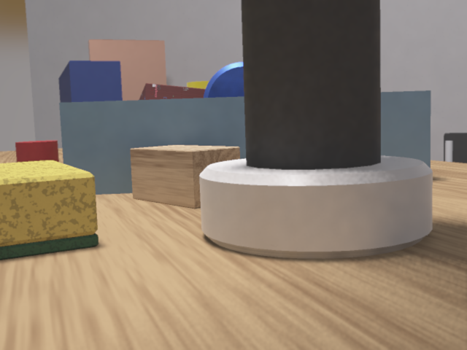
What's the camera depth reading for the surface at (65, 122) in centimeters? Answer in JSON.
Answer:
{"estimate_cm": 43.4}
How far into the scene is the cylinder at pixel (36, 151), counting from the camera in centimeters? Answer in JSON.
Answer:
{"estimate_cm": 64.9}
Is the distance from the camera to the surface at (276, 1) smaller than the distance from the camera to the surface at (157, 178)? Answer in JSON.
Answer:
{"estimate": true}
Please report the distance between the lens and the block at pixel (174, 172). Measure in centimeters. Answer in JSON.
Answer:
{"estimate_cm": 36.8}
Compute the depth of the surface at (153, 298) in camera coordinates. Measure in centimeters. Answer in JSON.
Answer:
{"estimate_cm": 18.2}
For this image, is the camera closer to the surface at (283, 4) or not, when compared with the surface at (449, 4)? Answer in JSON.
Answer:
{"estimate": true}
